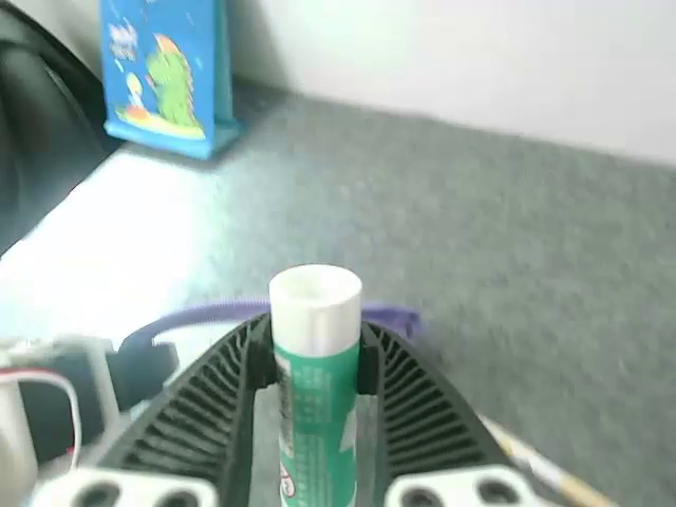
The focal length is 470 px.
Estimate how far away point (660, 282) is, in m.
0.37
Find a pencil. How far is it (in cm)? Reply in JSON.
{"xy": [539, 465], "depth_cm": 31.4}
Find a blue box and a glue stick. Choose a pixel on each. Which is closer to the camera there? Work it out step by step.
Blue box: pixel (167, 74), depth ≈ 59.2 cm
Glue stick: pixel (314, 370), depth ≈ 11.6 cm
Compare the depths: 11.6 < 59.2
Answer: glue stick
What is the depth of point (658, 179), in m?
0.43
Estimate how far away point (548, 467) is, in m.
0.31
